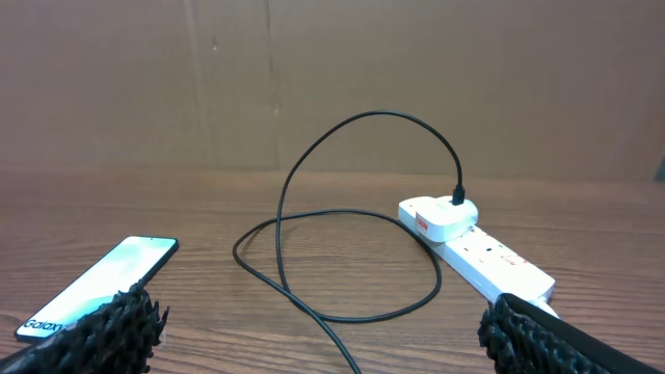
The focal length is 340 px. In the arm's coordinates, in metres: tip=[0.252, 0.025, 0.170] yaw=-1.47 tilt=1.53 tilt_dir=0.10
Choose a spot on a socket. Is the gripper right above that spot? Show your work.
Socket: at (488, 259)
Going straight down, the gripper lands: below the image
Gap right in the image: about 0.164 m
Gap up in the image: about 0.214 m
Image right, in the arm's axes = (cos(yaw), sin(yaw)) = (cos(-1.47), sin(-1.47)) = (0.101, -0.995)
Image up, in the arm's axes = (-sin(yaw), cos(yaw)) = (0.995, 0.101)
Move = gap right * image right + gap up * image up = 0.164 * (0.101, -0.995) + 0.214 * (0.995, 0.101) = (0.229, -0.142) m
New position = tip + move = (0.252, 0.025) + (0.229, -0.142) = (0.481, -0.117) m
Distance to move = sqrt(0.229^2 + (-0.142)^2) = 0.269 m
Lined up (within 0.02 m)? 0.269 >= 0.02, so no
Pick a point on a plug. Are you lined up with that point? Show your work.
Plug: at (440, 217)
Going straight down, the gripper lands: below the image
Gap right in the image: about 0.123 m
Gap up in the image: about 0.258 m
Image right, in the arm's axes = (cos(yaw), sin(yaw)) = (cos(-1.47), sin(-1.47)) = (0.101, -0.995)
Image up, in the arm's axes = (-sin(yaw), cos(yaw)) = (0.995, 0.101)
Move = gap right * image right + gap up * image up = 0.123 * (0.101, -0.995) + 0.258 * (0.995, 0.101) = (0.269, -0.096) m
New position = tip + move = (0.252, 0.025) + (0.269, -0.096) = (0.521, -0.071) m
Distance to move = sqrt(0.269^2 + (-0.096)^2) = 0.286 m
Lined up (within 0.02 m)? 0.286 >= 0.02, so no
